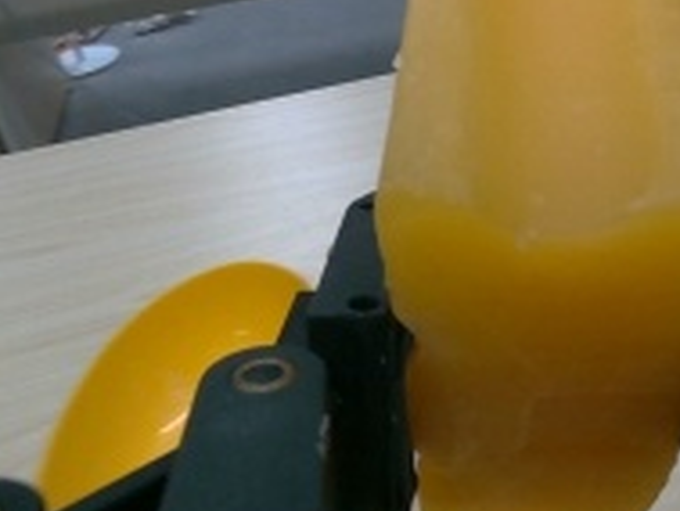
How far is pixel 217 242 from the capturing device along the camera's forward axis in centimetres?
36.3

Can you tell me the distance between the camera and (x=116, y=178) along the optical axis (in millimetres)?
417

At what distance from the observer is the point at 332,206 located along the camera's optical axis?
14.62 inches

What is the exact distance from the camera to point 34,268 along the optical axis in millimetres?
367

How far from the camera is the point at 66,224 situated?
15.36 inches

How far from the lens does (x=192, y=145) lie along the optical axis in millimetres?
434

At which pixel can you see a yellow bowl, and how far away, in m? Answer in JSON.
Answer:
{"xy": [156, 368], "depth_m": 0.290}

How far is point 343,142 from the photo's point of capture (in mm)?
415

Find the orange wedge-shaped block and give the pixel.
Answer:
(570, 206)

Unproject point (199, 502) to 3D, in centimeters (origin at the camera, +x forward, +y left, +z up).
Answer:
(6.0, 1.0, -1.8)

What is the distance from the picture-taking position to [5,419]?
0.300 meters
